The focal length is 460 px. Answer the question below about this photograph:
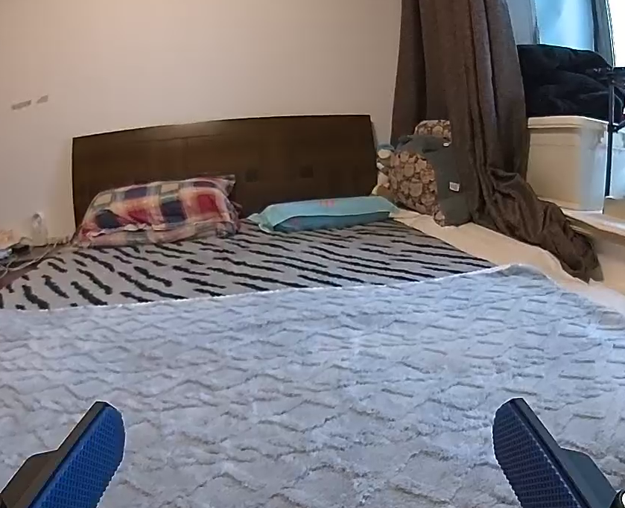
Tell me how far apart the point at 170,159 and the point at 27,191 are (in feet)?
2.597

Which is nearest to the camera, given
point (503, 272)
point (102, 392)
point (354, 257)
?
point (102, 392)

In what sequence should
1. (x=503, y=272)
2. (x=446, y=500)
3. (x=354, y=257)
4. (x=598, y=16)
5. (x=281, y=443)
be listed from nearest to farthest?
1. (x=446, y=500)
2. (x=281, y=443)
3. (x=503, y=272)
4. (x=354, y=257)
5. (x=598, y=16)

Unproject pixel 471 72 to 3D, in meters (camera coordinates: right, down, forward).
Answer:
(0.595, -0.686, 1.559)

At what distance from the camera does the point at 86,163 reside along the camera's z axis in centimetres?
196.7

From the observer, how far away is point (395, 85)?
2.235m

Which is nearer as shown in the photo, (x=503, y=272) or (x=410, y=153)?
(x=503, y=272)

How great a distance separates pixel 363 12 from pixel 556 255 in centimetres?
159.6

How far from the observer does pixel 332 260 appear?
4.399 ft

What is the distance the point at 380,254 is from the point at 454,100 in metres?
0.797

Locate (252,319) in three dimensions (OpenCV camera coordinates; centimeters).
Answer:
(-10.9, 11.8, 82.1)

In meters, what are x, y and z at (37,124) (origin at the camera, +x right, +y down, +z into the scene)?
(-1.370, -0.672, 1.941)

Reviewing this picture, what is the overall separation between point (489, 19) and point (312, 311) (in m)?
1.294

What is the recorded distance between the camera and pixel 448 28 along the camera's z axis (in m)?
1.650

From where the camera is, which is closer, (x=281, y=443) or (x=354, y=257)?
(x=281, y=443)

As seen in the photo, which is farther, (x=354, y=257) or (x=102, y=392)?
(x=354, y=257)

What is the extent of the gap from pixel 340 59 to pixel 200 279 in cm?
149.9

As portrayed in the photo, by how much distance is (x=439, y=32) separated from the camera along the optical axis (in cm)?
183.2

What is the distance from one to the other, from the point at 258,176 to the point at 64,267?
3.365ft

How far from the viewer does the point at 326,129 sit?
218.0 centimetres

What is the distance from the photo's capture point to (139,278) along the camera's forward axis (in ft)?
4.071

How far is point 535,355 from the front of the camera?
0.608 m

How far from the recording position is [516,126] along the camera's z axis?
1.516 meters
